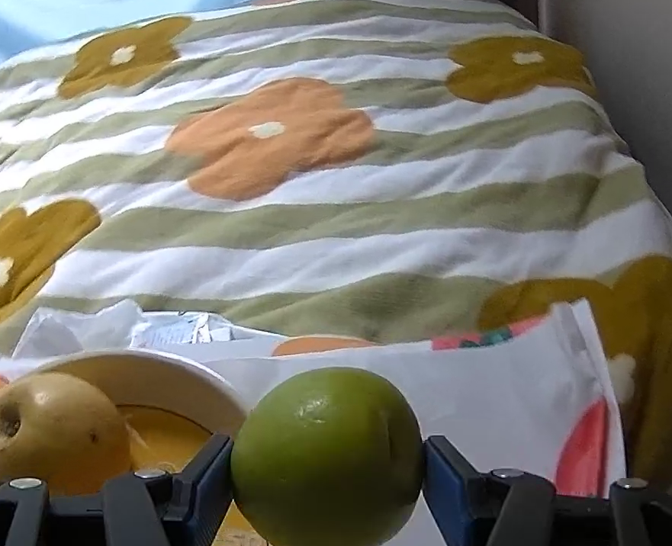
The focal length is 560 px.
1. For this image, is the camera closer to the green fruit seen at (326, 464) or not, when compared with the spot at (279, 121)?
Yes
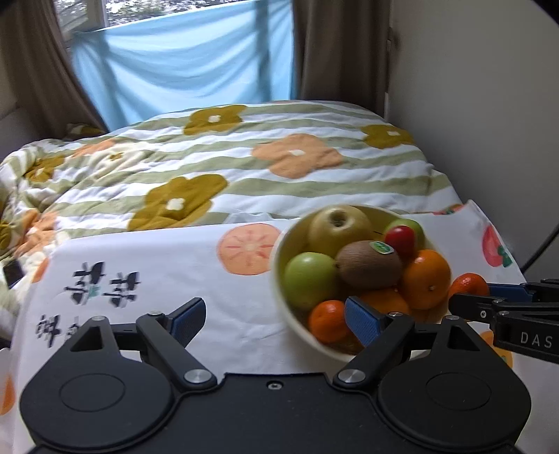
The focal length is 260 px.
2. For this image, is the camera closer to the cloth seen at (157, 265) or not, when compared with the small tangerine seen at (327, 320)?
No
